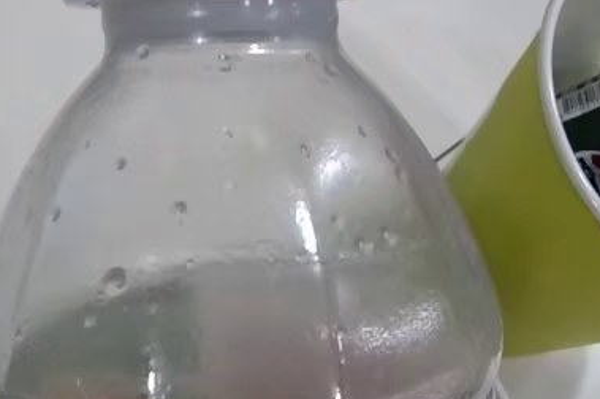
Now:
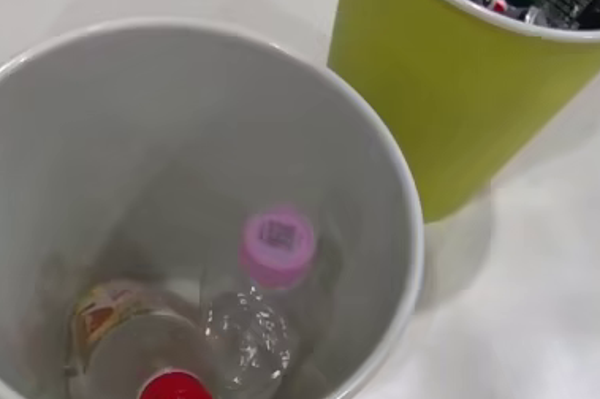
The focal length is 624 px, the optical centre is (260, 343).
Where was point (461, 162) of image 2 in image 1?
[572, 337]
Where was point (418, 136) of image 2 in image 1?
[533, 311]
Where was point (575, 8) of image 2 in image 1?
out of view
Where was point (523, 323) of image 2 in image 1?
out of view
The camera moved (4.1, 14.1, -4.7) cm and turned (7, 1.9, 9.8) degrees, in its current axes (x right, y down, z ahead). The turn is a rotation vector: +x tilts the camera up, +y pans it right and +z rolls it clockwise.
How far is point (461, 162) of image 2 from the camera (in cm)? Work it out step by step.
Match in image 1: (572, 337)
Lens distortion: small
Corrected for the turn = (572, 337) rotated by (-7, -1.9, -9.8) degrees = (548, 362)
Shift in y = 362 - 162 = 200 px
Pixels from centre = 362 - 343 = 19 px
Depth = (focal length * move down - pixels from centre * move ahead) / shift = (624 * 14.1 - 19 * (-4.7)) / 200 = (8798.4 - (-89.3)) / 200 = 8887.7 / 200 = 44.4 cm
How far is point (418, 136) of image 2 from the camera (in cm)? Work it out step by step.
Match in image 1: (533, 311)
Lens distortion: small
Corrected for the turn = (533, 311) rotated by (-7, -1.9, -9.8) degrees = (505, 343)
Shift in y = 343 - 136 = 207 px
Pixels from centre = 343 - 343 = 0 px
Depth = (focal length * move down - pixels from centre * move ahead) / shift = (624 * 14.1 - 0 * (-4.7)) / 207 = (8798.4 - 0) / 207 = 8798.4 / 207 = 42.5 cm
